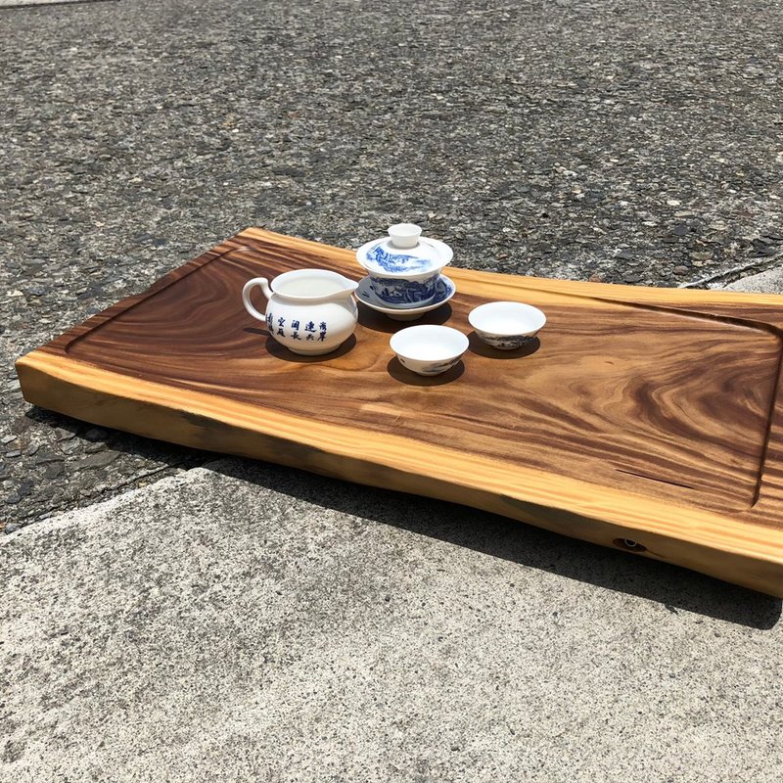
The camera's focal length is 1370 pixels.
Find the depth of the tray drainage slot at pixel [654, 479].
About 1.15 m from the camera.
The tray drainage slot at pixel [654, 479] is how far from the gaiwan lid at pixel [403, 253]?
0.34 m
How far from the camera would you say the gaiwan lid is?
Somewhere near 1.32 m.
the depth at the white ceramic pitcher?
Somewhere near 1.29 m.
What's the depth to the white tea bowl at pixel [429, 347]?
1.30 m from the camera.
What's the camera's distance to point [649, 653]?
About 1.12 m from the camera.
